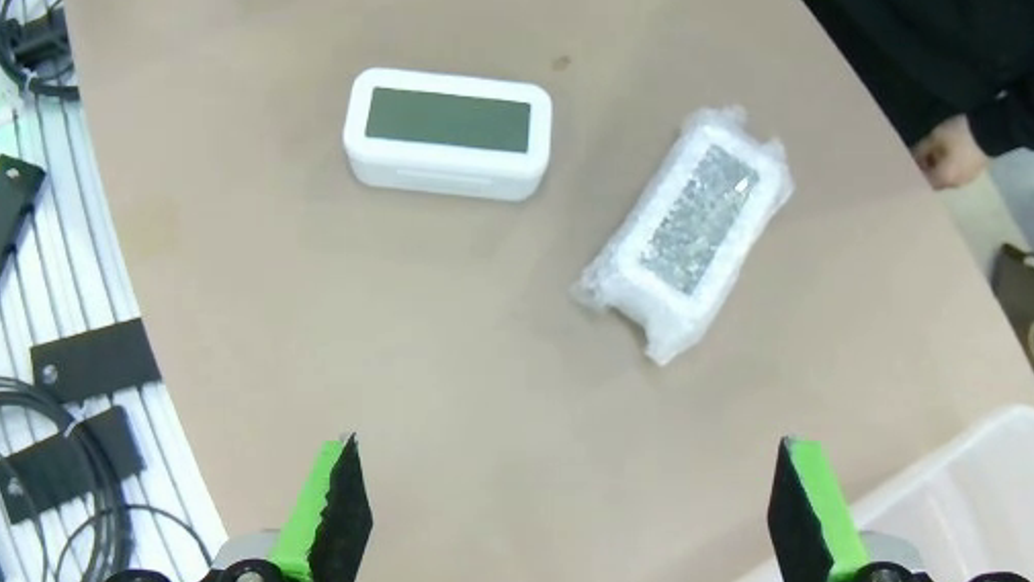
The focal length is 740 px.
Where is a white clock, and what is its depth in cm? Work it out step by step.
Location: (449, 132)
Edges: (344, 123), (550, 145)
Apparent size = √((550 - 344)² + (145 - 123)²) = 207 px
Physical size ≈ 13.7 cm
Depth = focal length · physical size / apparent size = 740 · 13.7 / 207 = 49.0 cm
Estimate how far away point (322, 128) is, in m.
0.524
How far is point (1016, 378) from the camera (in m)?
0.518
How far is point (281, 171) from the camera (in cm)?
50.9
